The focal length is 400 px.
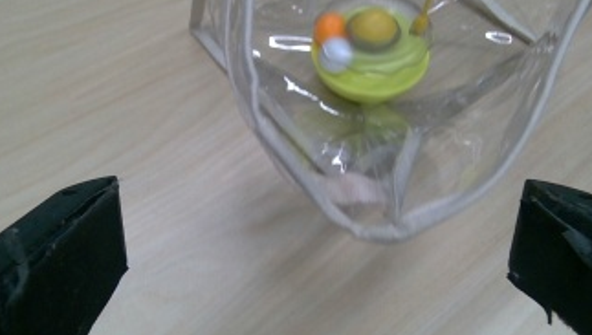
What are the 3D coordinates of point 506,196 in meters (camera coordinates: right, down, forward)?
(0.148, 0.021, 0.285)

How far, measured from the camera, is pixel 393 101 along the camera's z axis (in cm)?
32.3

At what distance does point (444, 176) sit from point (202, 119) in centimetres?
18.5

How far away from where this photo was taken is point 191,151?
290 mm

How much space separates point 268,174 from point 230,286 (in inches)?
3.24

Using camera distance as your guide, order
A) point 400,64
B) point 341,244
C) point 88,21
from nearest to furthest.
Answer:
point 341,244 → point 400,64 → point 88,21

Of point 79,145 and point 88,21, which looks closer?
point 79,145

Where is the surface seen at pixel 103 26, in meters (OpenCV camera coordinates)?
(-0.176, -0.129, 0.355)

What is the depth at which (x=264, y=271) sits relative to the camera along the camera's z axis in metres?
0.247

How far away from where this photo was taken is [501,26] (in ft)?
1.245

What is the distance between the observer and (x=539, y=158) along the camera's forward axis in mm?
304

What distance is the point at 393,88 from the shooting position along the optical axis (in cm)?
28.0

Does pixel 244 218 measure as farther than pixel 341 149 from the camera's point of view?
No

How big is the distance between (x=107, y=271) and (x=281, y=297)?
17.0 cm

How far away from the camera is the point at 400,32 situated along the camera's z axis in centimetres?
28.5

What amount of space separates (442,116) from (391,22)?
0.086 m

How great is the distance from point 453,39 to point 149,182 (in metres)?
0.292

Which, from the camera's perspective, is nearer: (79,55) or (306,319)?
(306,319)

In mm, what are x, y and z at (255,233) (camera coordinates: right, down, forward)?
(-27, 43, 260)

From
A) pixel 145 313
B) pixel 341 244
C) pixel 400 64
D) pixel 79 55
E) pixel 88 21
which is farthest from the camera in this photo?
pixel 88 21

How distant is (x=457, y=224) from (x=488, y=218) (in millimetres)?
23

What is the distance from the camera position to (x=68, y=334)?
0.226 ft

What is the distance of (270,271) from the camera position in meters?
0.247
